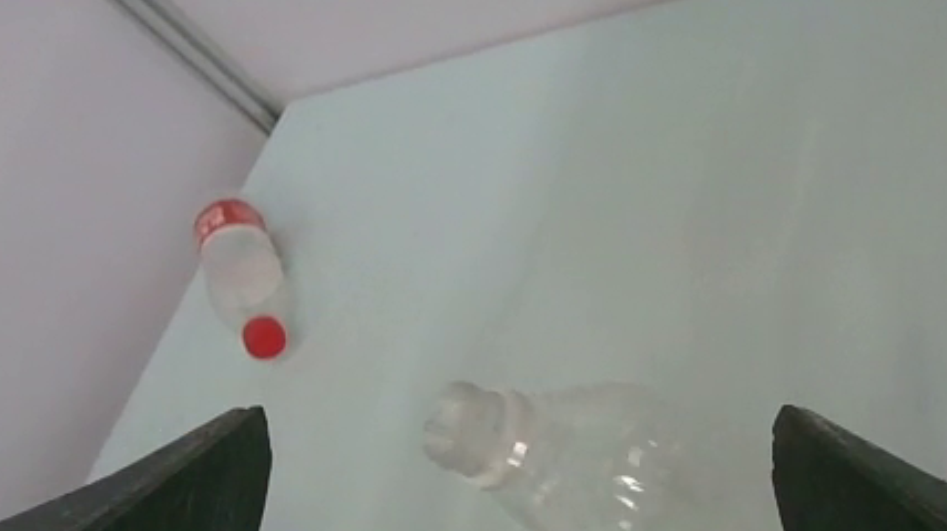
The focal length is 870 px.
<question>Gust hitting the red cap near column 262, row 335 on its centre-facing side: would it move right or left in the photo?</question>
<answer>Left.</answer>
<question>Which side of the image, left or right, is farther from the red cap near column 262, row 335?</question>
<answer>Right.</answer>
